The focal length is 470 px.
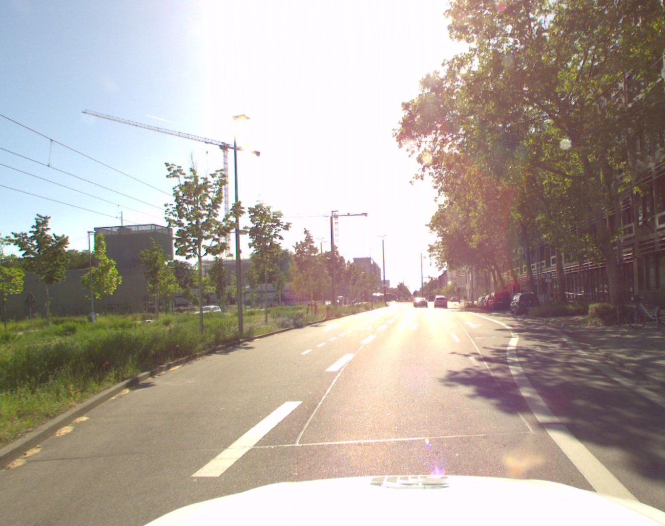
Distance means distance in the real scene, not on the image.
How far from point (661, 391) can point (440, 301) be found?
196ft

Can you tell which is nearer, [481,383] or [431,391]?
[431,391]

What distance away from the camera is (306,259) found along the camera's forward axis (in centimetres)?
3252

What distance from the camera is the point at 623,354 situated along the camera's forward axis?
10140 mm

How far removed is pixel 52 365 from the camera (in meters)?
9.59

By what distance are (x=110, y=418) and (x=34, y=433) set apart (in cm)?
97

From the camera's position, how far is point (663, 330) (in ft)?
45.9

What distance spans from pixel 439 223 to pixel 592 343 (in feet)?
170

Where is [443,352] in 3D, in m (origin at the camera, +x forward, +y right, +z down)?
(12.41, 3.05, 2.37)

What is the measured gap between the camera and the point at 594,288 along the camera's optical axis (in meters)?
43.3

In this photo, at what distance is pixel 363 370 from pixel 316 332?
11389 mm

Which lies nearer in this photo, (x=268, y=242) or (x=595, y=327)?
(x=595, y=327)

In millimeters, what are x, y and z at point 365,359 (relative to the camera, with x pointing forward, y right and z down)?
(11555, 874, 2337)

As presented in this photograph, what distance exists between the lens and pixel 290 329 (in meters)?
23.3

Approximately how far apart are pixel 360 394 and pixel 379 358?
4.33 m

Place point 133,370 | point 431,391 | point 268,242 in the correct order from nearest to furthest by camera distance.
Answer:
point 431,391 → point 133,370 → point 268,242

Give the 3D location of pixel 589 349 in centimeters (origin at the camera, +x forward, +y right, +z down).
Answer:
(1164, 685, 226)

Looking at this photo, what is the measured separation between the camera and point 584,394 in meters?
6.55

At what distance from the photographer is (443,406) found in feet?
20.4

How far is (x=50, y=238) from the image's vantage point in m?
25.7

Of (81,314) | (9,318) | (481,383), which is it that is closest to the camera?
(481,383)

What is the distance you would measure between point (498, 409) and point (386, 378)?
300 centimetres

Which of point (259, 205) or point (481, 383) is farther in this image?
point (259, 205)
